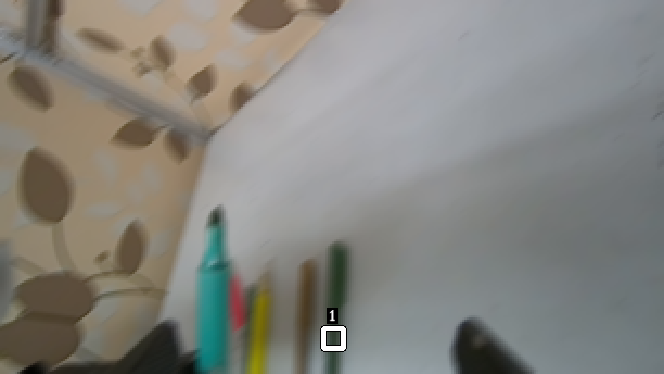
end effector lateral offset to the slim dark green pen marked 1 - Right: 1.6 centimeters.
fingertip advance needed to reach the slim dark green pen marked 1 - 12.0 centimeters.
